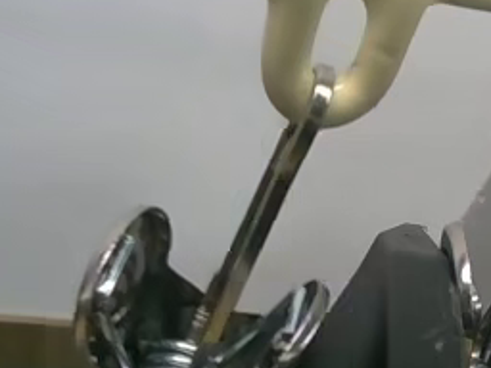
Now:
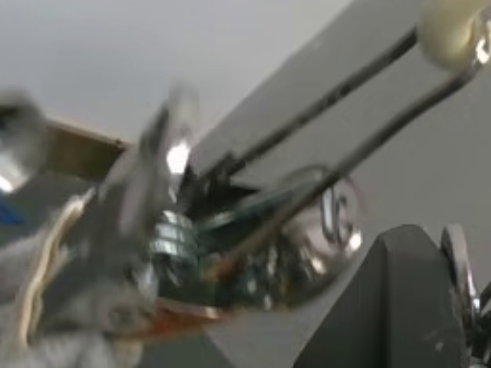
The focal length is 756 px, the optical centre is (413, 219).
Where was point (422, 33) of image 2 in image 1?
moved
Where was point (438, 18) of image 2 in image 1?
moved
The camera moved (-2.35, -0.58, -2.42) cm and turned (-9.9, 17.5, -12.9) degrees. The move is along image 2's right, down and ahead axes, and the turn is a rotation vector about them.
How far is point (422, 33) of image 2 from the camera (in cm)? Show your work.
Same point in image 1: it moved, so can't triangulate
Estimated depth ≈ 10.5 cm
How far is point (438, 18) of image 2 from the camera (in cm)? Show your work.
Same point in image 1: it moved, so can't triangulate
Estimated depth ≈ 10.2 cm
